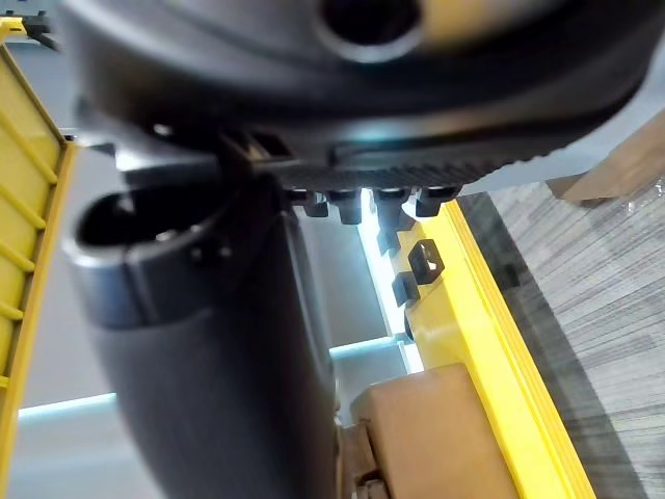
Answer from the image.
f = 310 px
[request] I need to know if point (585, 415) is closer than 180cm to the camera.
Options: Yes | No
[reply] Yes
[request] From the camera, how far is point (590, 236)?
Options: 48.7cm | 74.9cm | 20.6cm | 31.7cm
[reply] 74.9cm
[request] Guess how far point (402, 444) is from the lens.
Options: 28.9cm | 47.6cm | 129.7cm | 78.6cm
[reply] 78.6cm
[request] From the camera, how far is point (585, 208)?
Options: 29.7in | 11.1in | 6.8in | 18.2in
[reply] 29.7in
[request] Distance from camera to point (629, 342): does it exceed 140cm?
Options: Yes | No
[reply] No
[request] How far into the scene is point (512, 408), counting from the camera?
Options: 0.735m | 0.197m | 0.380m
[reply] 0.735m
